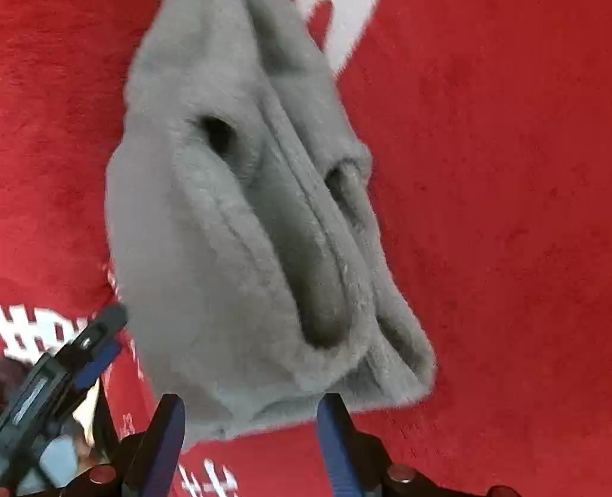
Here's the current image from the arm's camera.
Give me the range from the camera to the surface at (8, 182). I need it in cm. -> About 28.9 centimetres from the camera.
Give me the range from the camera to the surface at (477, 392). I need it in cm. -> About 9.6 centimetres from the camera.
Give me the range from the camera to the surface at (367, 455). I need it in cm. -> About 8.0 centimetres from the camera.
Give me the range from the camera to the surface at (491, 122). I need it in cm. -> About 9.1 centimetres from the camera.
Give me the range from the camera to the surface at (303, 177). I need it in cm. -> About 13.0 centimetres from the camera.
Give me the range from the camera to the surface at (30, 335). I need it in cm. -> About 61.8 centimetres from the camera.
